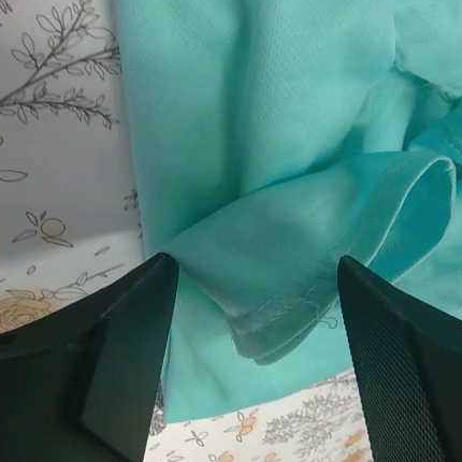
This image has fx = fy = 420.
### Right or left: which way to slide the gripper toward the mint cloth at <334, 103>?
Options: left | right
right

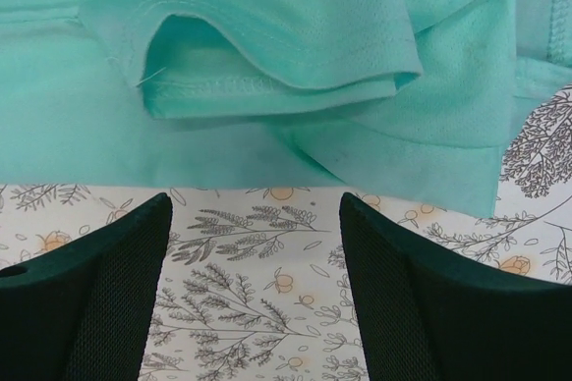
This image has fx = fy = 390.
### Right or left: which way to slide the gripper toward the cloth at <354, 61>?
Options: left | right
right

